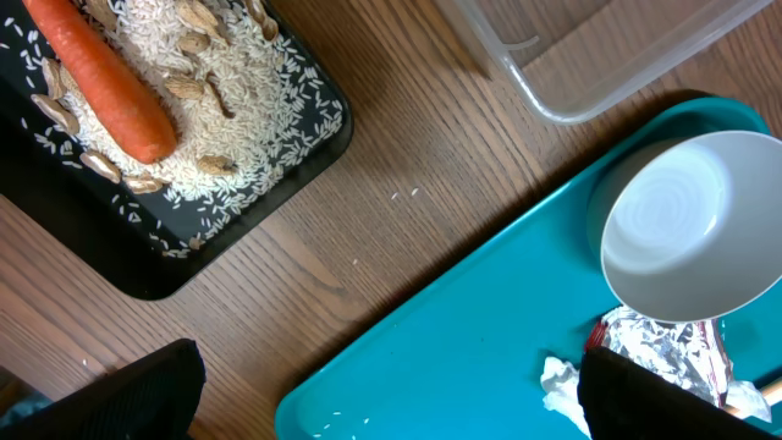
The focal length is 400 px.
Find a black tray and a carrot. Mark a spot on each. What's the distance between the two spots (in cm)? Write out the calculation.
Black tray: at (64, 196), depth ≈ 24.6 cm
Carrot: at (126, 105), depth ≈ 21.4 cm
Gap in the image plane ≈ 7.7 cm
Depth gap = 24.6 - 21.4 = 3.2 cm
Distance = sqrt(gap in the image plane^2 + depth gap^2) = sqrt(7.7^2 + 3.2^2) = 8.3 cm
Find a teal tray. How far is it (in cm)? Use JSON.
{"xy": [435, 378], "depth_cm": 31.9}
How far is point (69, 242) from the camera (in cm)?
23.2
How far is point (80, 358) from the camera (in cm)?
31.2
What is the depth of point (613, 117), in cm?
24.9
